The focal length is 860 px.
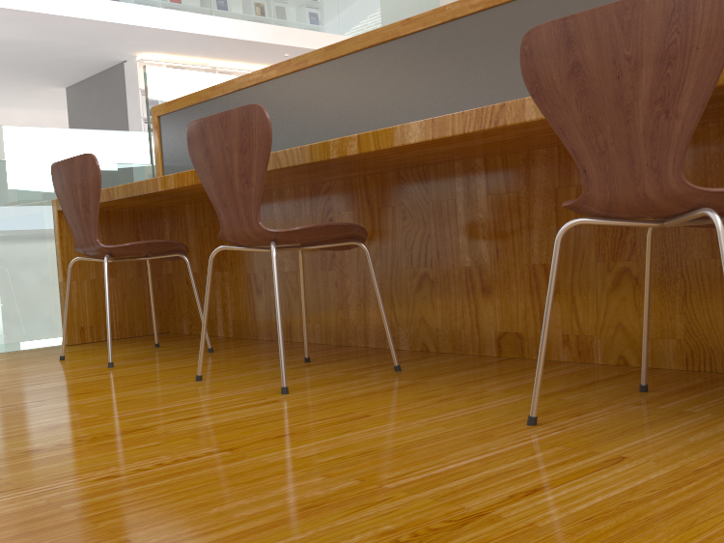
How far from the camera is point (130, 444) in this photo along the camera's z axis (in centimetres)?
158

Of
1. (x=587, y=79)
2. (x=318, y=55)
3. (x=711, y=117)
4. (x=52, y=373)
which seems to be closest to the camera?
(x=587, y=79)

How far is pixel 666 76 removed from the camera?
4.13 ft

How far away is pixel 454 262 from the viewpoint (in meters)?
2.49

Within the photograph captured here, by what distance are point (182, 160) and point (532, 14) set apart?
1.96 meters

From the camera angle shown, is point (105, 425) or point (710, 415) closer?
point (710, 415)

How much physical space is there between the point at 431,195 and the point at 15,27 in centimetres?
767

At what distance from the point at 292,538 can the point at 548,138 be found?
4.19 ft

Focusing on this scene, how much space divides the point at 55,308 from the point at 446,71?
6.67 feet

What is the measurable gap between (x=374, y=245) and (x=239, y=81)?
1031 mm

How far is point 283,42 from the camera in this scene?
10.2 metres

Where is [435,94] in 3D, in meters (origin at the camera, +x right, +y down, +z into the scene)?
(0.22, -0.53, 2.57)

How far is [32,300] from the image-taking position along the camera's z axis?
3581mm

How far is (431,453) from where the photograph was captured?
135cm

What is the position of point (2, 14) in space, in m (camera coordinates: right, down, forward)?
(-3.41, -2.45, 8.40)

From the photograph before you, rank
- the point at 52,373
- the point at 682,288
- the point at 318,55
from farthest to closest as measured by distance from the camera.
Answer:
the point at 318,55 > the point at 52,373 > the point at 682,288

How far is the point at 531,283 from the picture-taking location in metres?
2.27

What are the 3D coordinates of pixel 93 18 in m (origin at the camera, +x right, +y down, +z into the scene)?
(-2.67, -2.51, 8.74)

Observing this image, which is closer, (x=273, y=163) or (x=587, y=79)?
(x=587, y=79)

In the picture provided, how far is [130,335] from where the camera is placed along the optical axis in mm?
3788

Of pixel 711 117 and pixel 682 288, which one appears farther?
pixel 682 288

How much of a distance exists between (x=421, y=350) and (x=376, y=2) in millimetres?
9424

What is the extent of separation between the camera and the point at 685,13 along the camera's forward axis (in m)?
1.22
